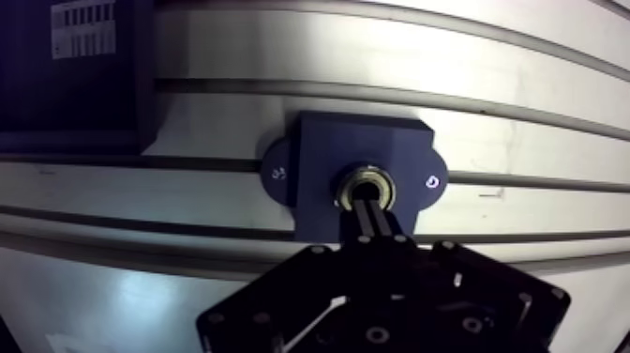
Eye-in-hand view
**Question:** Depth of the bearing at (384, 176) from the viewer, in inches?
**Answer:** Somewhere near 7.7 in.

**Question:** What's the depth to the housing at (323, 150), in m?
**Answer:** Somewhere near 0.193 m.

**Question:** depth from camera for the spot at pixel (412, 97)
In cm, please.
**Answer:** I'd estimate 21.0 cm.

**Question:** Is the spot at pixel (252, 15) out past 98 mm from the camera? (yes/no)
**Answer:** Yes

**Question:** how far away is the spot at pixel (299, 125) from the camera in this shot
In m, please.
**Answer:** Its depth is about 0.198 m.

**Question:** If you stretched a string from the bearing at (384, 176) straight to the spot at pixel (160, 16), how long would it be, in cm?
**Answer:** Approximately 16.0 cm.

